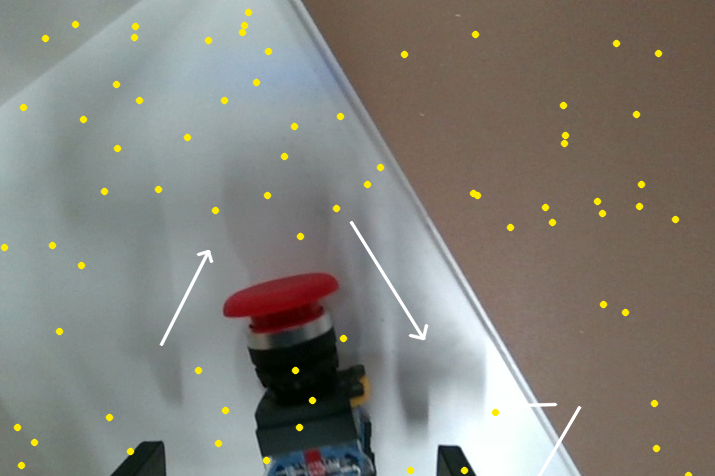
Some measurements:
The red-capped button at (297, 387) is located 3.1 centimeters from the end effector's fingertips.
